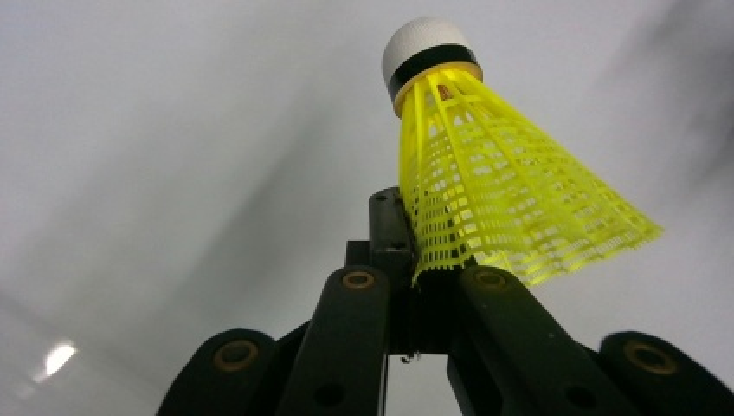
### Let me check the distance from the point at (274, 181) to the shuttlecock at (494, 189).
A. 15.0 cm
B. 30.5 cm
A

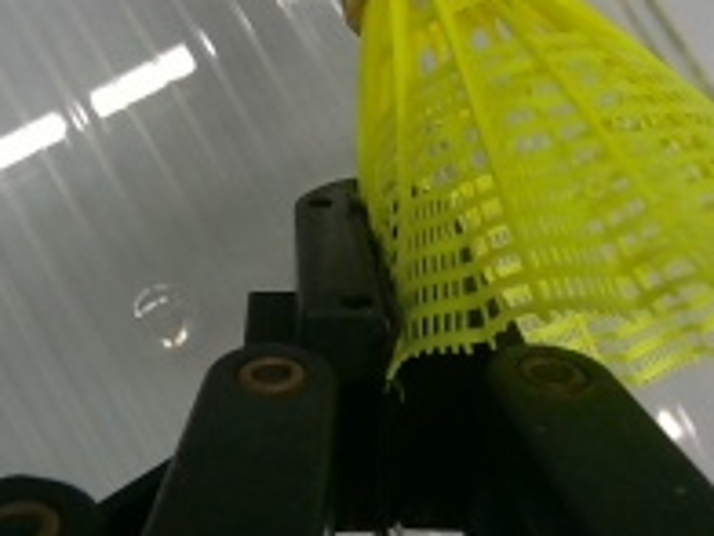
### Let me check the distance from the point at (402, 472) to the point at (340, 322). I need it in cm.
1.7 cm

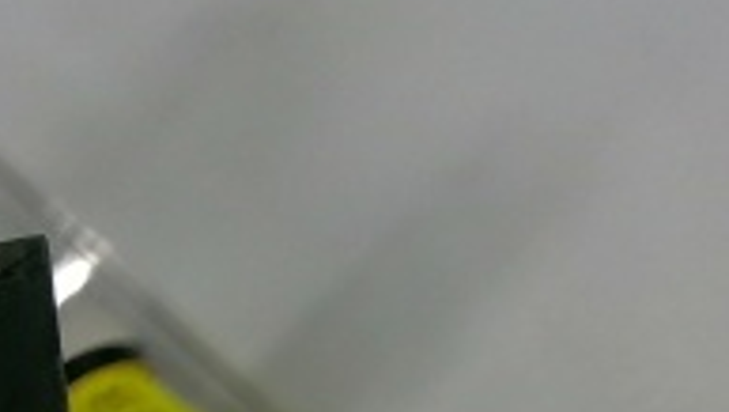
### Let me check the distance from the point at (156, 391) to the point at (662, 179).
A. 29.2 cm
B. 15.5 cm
B

